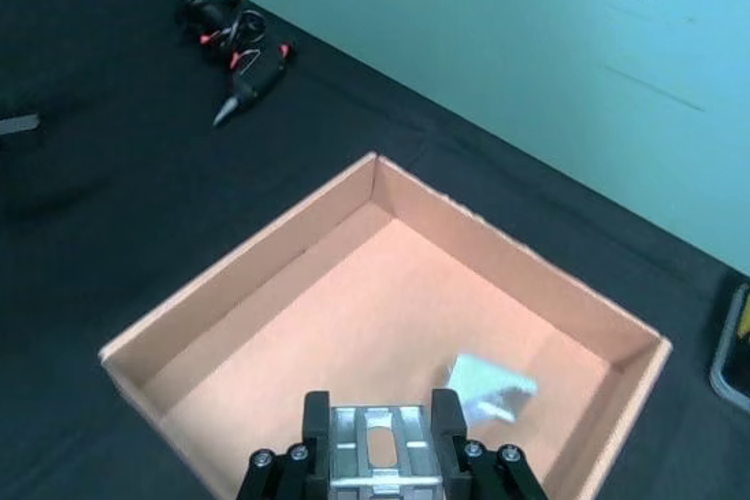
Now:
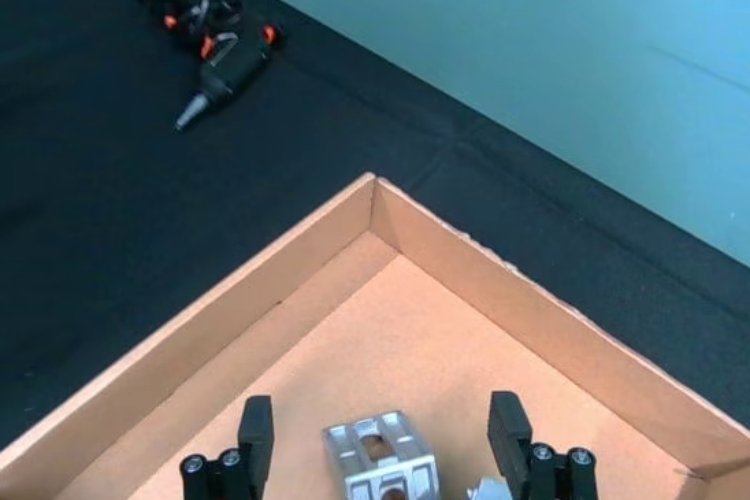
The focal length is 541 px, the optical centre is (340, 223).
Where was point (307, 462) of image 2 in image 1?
[330, 359]
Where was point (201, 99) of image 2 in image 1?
[233, 100]
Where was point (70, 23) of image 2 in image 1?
[117, 40]
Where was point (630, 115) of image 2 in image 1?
[586, 122]
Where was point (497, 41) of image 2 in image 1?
[472, 59]
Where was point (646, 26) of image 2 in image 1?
[596, 46]
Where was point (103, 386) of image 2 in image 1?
[187, 295]
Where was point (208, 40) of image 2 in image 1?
[236, 55]
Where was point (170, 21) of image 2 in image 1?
[204, 39]
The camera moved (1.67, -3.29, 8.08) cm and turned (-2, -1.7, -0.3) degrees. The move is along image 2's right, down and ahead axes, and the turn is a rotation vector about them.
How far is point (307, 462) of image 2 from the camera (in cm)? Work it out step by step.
Same point in image 1: (330, 359)
Lens distortion: small
Without the rotation = (330, 359) rotated by (2, 1.7, 0.3) degrees = (345, 339)
Shift in y = 339 − 462 = -123 px
Pixels from centre = 339 − 223 = 116 px
Depth = (focal length × move down − pixels from centre × move ahead) / shift = (541 × (-3.29) − 116 × 8.08) / (-123) = (-1779.89 − 937.28) / (-123) = -2717.17 / (-123) = 22.1 cm
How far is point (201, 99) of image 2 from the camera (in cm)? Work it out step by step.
Same point in image 1: (233, 100)
Lens distortion: small
Without the rotation = (233, 100) rotated by (2, 1.7, 0.3) degrees = (249, 80)
Shift in x = 249 − 201 = 48 px
Pixels from centre = 249 − 340 = -91 px
Depth = (focal length × move right − pixels from centre × move ahead) / shift = (541 × 1.67 − (-91) × 8.08) / 48 = (903.47 − (-735.28)) / 48 = 1638.75 / 48 = 34.1 cm
